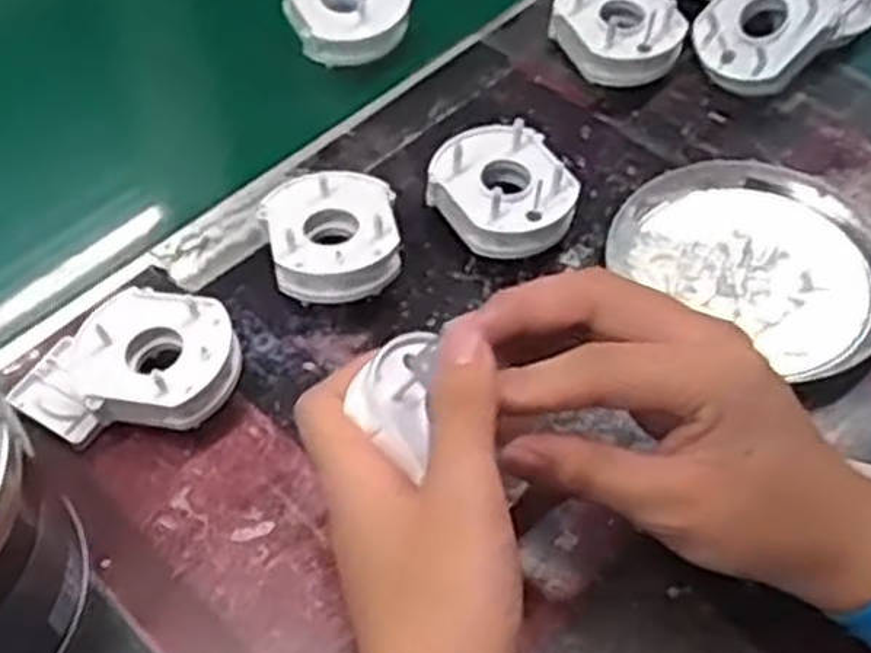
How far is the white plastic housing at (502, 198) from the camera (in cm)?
49.1
